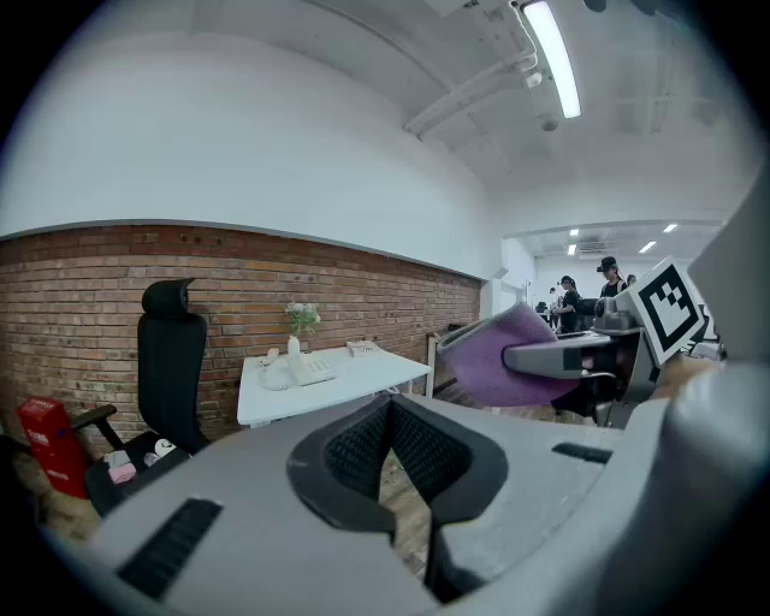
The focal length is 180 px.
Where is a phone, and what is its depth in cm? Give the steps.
Pixel: (308, 368)
Endpoints: (291, 372), (328, 363)
Span in pixels = sqrt((328 - 291)^2 + (372 - 363)^2) = 38 px
Real span: about 15.4 cm
Distance = focal length * real span / span in pixels = 180 * 15.4 / 38 = 72.9 cm
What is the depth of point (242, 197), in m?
0.673
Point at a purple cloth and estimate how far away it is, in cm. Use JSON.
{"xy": [472, 349], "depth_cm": 19.3}
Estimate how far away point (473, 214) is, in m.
2.200
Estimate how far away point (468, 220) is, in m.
2.106
